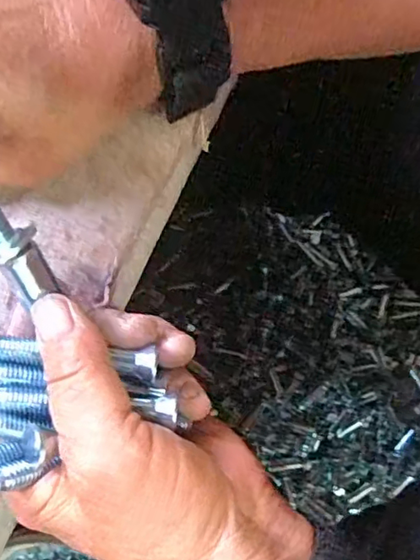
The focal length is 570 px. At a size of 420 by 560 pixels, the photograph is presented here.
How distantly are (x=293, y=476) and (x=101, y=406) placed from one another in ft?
1.649

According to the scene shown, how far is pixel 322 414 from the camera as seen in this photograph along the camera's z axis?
595 millimetres

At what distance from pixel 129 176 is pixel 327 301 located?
1.532ft

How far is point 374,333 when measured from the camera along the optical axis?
27.38 inches

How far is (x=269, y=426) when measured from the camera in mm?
585

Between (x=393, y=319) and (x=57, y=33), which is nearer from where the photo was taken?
(x=57, y=33)

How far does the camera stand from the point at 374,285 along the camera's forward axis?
734mm

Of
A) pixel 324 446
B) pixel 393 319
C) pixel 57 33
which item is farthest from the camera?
pixel 393 319

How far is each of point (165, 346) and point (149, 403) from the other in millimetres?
21

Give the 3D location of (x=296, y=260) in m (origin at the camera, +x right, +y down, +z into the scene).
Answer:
(0.104, -0.016, 0.711)

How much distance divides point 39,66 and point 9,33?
12 millimetres

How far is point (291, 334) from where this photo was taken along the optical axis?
62.3cm

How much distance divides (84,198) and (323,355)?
43.7 centimetres

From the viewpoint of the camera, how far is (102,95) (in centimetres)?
20.4

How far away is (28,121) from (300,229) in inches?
22.34

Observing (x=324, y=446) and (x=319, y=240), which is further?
(x=319, y=240)

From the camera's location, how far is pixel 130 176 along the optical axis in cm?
24.5

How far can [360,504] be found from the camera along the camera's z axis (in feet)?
2.078

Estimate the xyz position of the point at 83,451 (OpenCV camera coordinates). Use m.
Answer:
(-0.036, 0.049, 0.153)

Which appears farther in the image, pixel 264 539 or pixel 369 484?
pixel 369 484

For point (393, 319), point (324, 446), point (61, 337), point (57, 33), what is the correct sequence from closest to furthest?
point (61, 337), point (57, 33), point (324, 446), point (393, 319)

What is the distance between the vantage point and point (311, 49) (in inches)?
9.55

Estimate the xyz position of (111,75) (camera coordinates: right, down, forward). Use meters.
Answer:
(-0.033, -0.065, 0.203)
